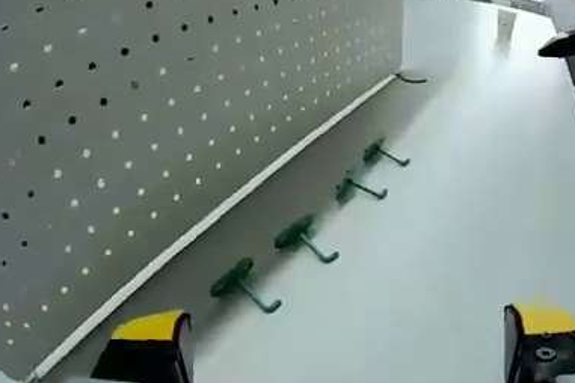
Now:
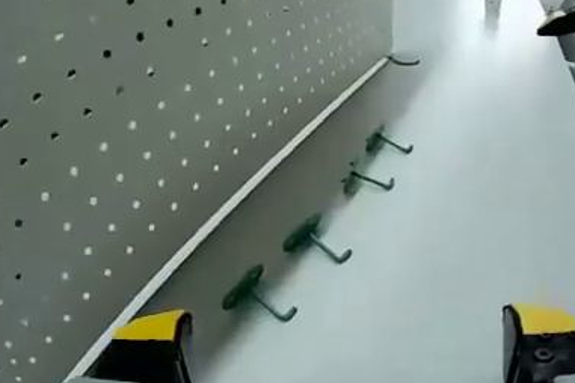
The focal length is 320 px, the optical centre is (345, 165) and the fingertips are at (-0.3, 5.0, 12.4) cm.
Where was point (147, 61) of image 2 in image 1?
[160, 61]
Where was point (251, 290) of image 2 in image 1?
[239, 282]
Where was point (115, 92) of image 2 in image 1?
[130, 87]
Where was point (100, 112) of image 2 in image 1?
[115, 103]
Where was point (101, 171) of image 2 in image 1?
[111, 156]
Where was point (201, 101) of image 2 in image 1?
[209, 102]
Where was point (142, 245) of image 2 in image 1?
[143, 230]
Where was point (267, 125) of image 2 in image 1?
[270, 131]
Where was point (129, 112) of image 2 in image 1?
[140, 107]
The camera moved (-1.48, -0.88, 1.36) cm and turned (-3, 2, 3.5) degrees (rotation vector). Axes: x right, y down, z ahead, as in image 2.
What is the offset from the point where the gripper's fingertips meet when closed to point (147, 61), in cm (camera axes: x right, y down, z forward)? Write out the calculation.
Match in image 1: (160, 61)
Lens distortion: too large to triangulate
Depth by eye ≈ 17.3 cm
Right of the camera ≈ -13.0 cm
Down from the camera ≈ -6.8 cm
From the fingertips = (right, down, depth) − fingertips = (-13.0, -6.8, 17.3) − (-0.3, 5.0, 12.4) = (-12.7, -11.8, 4.9) cm
Would closing now pinch that exact spot? no
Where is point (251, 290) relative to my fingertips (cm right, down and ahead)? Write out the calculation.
Match in image 1: (239, 282)
Lens distortion: significant, but it mostly cancels in the depth
With the camera's turn undone = (239, 282) rotated by (3, -2, -3.5) degrees = (235, 271)
Disparity in y = 271 − 290 = -19 px
Pixels from centre = 271 − 165 = 106 px
Depth = (focal length × move down − pixels from centre × move ahead) / disparity = (320 × (-0.88) − 106 × 1.36) / (-19) = (-281.6 − 144.16) / (-19) = -425.76 / (-19) = 22.4 cm
Right of the camera ≈ -7.1 cm
Down from the camera ≈ 9.6 cm
From the fingertips = (right, down, depth) − fingertips = (-7.1, 9.6, 22.4) − (-0.3, 5.0, 12.4) = (-6.8, 4.6, 10.0) cm
Would closing now pinch that exact spot? no
